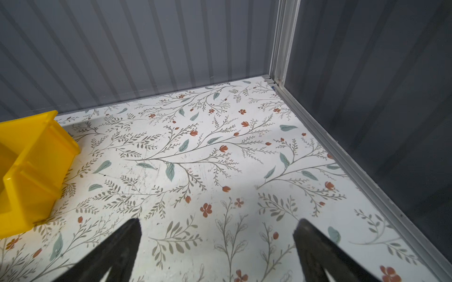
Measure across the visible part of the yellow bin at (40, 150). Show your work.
True span ≈ 16.8 cm
Opposite edges: (40, 114), (40, 220)
Span in pixels = 220 - 114 = 106 px
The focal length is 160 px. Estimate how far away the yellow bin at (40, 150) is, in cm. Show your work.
Depth = focal length * true span / span in pixels = 160 * 16.8 / 106 = 25.4 cm
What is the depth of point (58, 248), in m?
0.202
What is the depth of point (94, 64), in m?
0.400
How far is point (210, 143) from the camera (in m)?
0.299
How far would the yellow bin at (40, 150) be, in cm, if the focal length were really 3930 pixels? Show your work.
Depth = focal length * true span / span in pixels = 3930 * 16.8 / 106 = 622.9 cm
